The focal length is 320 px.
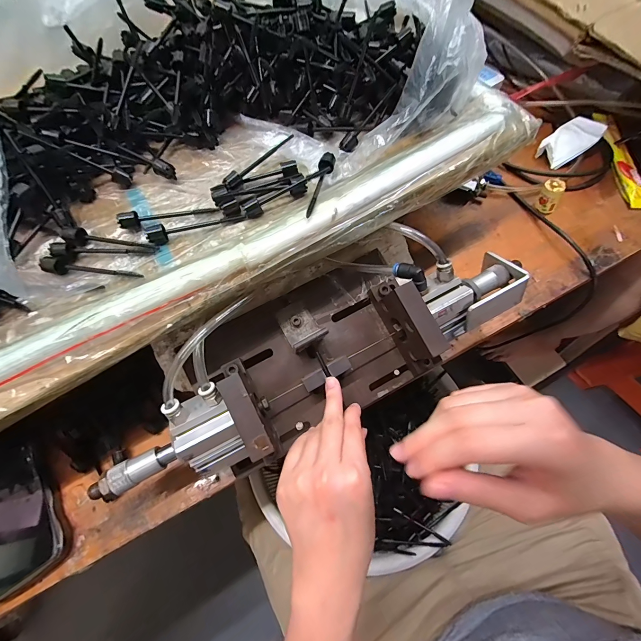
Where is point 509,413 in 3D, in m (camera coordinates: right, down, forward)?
(0.107, 0.053, 0.182)

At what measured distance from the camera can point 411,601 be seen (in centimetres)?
39.6

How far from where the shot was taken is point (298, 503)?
22.7 cm

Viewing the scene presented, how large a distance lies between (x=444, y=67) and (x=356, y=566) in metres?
0.40

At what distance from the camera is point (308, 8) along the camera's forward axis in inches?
12.22

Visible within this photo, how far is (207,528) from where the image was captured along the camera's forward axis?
91.1 centimetres

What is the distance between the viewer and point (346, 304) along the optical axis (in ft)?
1.17

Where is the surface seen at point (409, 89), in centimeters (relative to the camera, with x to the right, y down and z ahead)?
(7.7, -20.1, 27.8)

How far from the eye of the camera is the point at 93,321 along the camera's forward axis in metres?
0.24

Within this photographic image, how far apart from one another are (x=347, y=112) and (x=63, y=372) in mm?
350

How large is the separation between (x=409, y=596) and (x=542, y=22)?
33.48 inches

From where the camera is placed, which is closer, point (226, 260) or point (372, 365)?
point (226, 260)

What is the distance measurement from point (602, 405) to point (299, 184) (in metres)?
1.27

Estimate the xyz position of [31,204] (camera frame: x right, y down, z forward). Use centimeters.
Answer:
(-28.3, -11.3, 31.3)

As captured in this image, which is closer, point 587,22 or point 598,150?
point 587,22

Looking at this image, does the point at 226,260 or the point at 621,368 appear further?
the point at 621,368

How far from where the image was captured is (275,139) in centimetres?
32.7

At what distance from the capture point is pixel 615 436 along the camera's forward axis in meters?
1.07

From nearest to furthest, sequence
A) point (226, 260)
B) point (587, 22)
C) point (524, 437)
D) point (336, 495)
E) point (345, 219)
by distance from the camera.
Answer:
point (524, 437)
point (336, 495)
point (226, 260)
point (345, 219)
point (587, 22)

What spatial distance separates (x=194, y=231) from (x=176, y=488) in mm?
260

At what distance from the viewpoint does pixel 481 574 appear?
0.39 m

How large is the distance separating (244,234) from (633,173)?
0.59 metres

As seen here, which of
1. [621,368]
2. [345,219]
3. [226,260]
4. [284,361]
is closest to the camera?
[226,260]
